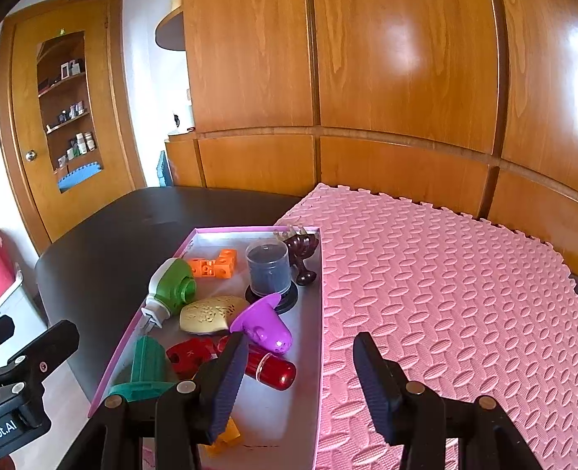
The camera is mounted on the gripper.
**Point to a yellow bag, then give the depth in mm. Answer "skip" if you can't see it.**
skip

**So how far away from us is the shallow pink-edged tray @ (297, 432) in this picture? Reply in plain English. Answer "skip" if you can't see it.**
From where the picture was taken, the shallow pink-edged tray @ (297, 432) is about 149 millimetres away.

